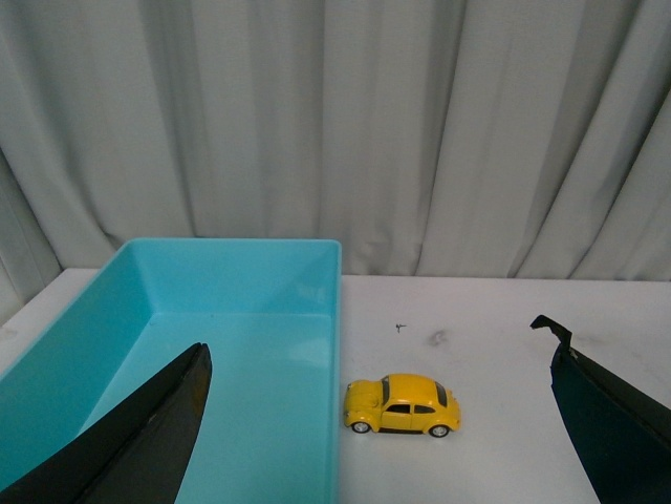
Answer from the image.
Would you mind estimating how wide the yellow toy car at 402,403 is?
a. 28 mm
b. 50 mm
b.
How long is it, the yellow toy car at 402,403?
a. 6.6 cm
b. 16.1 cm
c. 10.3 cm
c.
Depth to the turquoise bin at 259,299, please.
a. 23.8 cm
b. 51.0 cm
b.
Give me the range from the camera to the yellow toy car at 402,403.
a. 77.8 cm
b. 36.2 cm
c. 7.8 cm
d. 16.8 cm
b.
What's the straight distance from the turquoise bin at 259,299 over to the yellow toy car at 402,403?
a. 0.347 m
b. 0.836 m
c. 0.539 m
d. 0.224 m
d.
